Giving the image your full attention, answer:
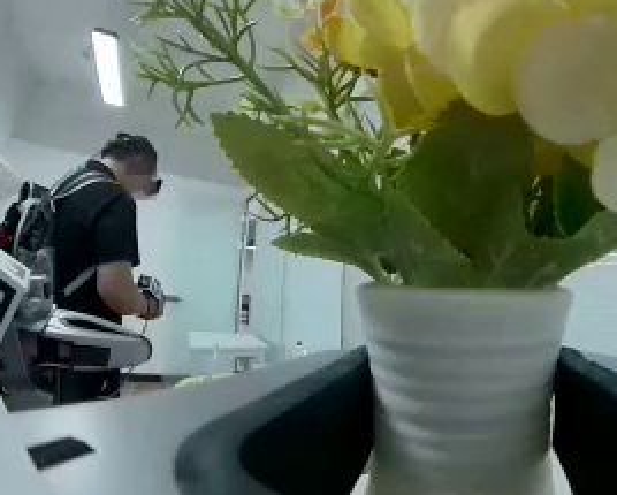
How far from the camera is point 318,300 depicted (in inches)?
85.99

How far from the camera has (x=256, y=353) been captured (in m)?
3.380

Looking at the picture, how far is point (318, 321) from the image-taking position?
7.080 feet

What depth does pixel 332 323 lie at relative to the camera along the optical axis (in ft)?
6.494

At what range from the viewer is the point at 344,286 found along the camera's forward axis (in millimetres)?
1892
